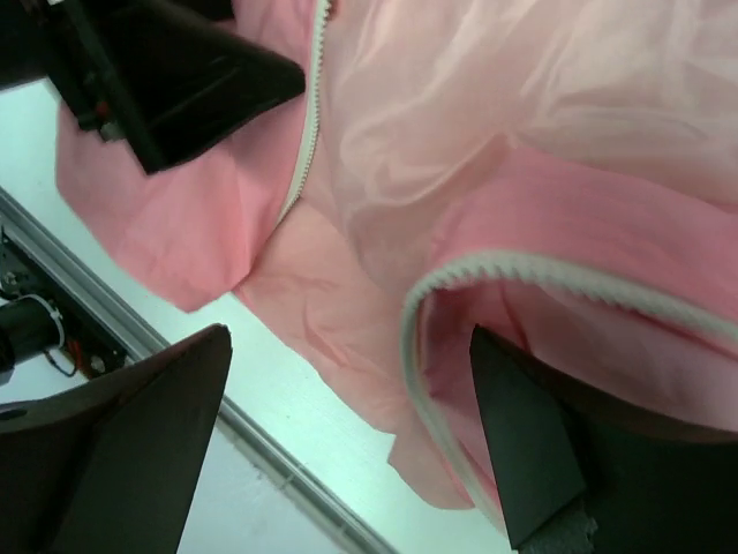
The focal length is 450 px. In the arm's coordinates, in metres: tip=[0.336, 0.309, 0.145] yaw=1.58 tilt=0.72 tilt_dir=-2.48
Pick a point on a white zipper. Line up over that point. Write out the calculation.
White zipper: at (490, 266)
Spot straight below the gripper: (464, 248)
Offset right in the image: about 0.041 m
Offset up in the image: about 0.027 m, after correcting for the viewing angle (in raw pixels, the point is below the landing spot)
Image right, in the arm's axes = (cos(yaw), sin(yaw)) = (cos(1.58), sin(1.58)) = (-0.009, 1.000)
Image up, in the arm's axes = (-sin(yaw), cos(yaw)) = (-1.000, -0.009)
Move = offset right * image right + offset up * image up = 0.041 * (-0.009, 1.000) + 0.027 * (-1.000, -0.009) = (-0.027, 0.041) m
New position = tip + move = (0.336, 0.309) + (-0.027, 0.041) = (0.309, 0.350) m
Distance to move = sqrt((-0.027)^2 + 0.041^2) = 0.049 m
Lined up already (within 0.02 m)? 0.049 >= 0.02, so no
